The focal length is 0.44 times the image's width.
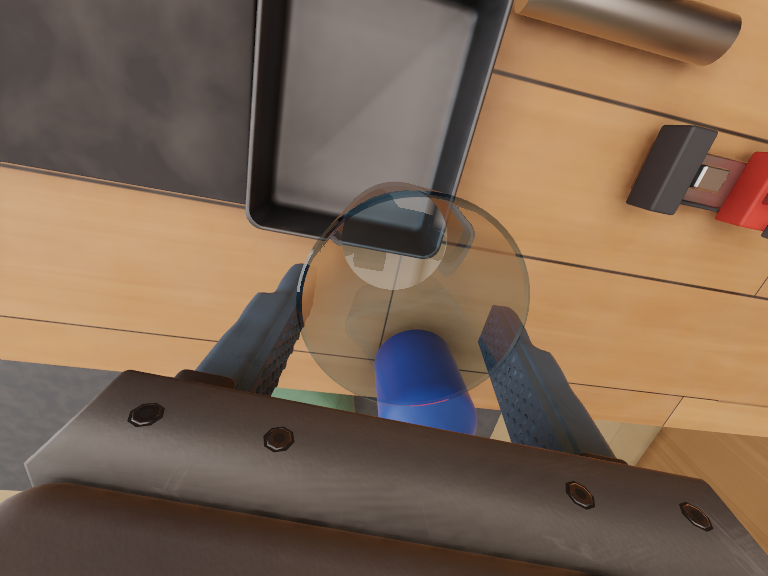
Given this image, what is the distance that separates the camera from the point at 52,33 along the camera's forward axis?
198 mm

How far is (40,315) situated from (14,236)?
65 mm

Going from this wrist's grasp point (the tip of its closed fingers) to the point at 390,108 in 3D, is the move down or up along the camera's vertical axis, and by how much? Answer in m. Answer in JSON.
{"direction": "up", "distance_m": 0.127}

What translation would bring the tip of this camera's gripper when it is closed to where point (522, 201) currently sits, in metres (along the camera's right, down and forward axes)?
(0.099, -0.074, 0.120)

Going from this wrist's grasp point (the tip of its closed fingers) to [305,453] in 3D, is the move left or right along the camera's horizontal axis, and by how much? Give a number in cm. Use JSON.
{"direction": "left", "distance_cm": 1.9}

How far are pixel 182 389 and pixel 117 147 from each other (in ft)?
0.779

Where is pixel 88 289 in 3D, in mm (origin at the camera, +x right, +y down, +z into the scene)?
(-230, 1, 276)

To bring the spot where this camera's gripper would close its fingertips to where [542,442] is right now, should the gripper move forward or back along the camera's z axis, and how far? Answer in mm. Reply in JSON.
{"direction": "back", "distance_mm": 59}

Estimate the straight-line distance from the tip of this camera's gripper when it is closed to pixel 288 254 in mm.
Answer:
152

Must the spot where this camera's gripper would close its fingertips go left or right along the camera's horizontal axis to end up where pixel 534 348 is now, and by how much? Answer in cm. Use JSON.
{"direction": "right", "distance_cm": 4.5}

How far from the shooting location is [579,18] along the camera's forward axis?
0.675ft

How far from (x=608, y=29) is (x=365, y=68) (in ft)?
0.480

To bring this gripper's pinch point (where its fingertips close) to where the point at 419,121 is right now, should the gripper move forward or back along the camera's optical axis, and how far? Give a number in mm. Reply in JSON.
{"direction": "forward", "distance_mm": 88}

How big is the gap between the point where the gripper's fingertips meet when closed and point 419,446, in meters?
0.094

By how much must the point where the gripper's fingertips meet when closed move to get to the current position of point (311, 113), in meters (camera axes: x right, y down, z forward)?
(-0.055, -0.122, 0.081)

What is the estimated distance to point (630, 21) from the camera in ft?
0.673

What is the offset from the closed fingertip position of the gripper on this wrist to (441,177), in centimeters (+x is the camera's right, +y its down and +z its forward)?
(3.2, -8.2, 8.7)

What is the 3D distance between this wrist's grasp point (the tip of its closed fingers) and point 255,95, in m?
0.132

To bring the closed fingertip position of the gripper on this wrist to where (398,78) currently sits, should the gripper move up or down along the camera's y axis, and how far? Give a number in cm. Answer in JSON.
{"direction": "up", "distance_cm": 14.3}

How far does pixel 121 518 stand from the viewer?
0.137 feet
